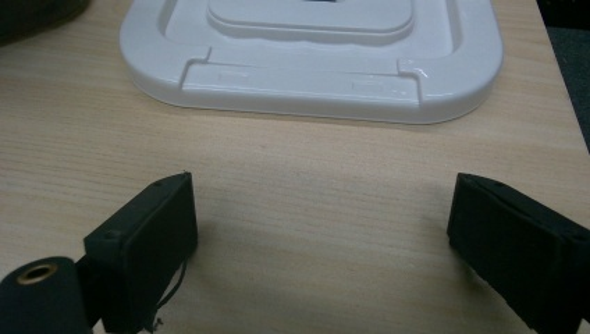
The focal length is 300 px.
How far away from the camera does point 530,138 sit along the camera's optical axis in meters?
0.12

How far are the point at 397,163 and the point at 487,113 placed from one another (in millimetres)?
49

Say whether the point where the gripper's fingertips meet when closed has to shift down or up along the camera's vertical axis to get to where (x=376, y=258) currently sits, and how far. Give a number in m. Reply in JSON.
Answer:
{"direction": "down", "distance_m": 0.024}

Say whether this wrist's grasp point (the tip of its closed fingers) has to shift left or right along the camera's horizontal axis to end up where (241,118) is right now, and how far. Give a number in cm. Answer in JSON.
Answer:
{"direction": "left", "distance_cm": 3.1}

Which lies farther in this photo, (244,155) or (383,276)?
(244,155)

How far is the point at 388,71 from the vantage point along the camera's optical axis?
0.13 meters

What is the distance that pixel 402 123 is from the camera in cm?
12.5

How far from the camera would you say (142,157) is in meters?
0.12

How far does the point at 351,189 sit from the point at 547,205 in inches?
2.77

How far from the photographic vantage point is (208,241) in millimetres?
104

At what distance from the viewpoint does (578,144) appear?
12.0 centimetres

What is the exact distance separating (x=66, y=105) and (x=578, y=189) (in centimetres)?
21.0

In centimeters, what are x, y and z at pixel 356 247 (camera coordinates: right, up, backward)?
(2.1, -2.7, -10.2)

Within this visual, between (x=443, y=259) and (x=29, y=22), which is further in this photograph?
(x=29, y=22)

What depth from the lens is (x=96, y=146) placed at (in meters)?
0.12

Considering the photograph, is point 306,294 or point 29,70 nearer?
point 306,294

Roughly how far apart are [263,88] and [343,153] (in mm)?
41

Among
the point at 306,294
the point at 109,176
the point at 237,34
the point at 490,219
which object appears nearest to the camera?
the point at 490,219

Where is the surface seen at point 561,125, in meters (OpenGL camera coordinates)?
(0.110, 0.017, -0.124)

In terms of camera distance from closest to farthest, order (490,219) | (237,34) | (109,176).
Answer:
(490,219) < (109,176) < (237,34)

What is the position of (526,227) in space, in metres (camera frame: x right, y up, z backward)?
(0.048, -0.013, -0.063)

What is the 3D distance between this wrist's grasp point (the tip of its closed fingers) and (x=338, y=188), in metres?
0.008

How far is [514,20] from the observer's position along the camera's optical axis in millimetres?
156

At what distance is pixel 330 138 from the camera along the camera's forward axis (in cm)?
12.3

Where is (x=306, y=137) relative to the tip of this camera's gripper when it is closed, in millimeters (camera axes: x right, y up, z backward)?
(-4, 19, -11)

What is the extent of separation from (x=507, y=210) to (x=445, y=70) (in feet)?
0.24

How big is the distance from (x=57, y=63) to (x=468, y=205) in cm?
18.3
